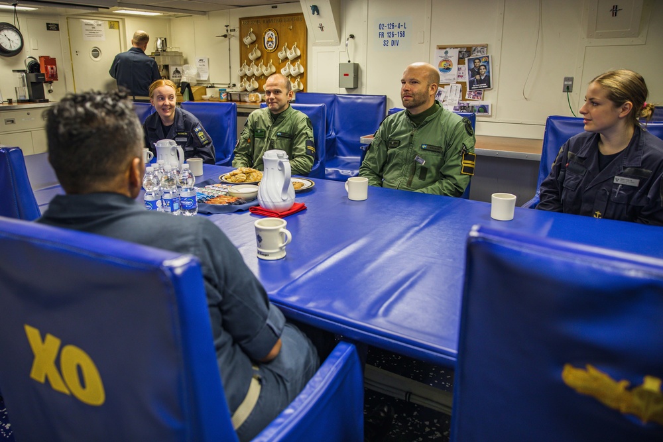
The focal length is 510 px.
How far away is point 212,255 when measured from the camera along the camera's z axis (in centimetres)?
88

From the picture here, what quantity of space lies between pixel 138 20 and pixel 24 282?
714 cm

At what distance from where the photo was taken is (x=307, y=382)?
1155 millimetres

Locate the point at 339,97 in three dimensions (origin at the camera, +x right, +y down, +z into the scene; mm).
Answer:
(76, -1129, 4625)

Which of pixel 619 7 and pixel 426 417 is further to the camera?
pixel 619 7

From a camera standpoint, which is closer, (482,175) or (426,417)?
(426,417)

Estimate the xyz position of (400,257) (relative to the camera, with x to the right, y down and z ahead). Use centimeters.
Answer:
(21, 11, 152)

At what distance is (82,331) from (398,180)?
7.00ft

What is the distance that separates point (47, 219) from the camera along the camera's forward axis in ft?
2.96

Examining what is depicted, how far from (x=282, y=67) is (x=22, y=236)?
563 cm

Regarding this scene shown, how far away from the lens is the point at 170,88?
10.7 ft

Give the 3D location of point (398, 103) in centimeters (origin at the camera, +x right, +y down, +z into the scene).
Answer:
(67, -118, 505)

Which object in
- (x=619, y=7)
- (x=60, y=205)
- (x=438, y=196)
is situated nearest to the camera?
(x=60, y=205)

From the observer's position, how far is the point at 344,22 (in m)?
5.20

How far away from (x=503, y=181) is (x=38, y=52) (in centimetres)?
582

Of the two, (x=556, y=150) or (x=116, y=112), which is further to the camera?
(x=556, y=150)

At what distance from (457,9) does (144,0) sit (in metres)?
3.42

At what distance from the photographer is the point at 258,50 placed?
20.2 feet

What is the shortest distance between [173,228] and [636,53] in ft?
13.7

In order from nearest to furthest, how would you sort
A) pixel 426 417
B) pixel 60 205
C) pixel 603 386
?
1. pixel 603 386
2. pixel 60 205
3. pixel 426 417

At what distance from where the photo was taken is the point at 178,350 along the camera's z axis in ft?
2.27

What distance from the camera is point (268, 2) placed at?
5.85 metres

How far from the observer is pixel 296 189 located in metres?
2.27
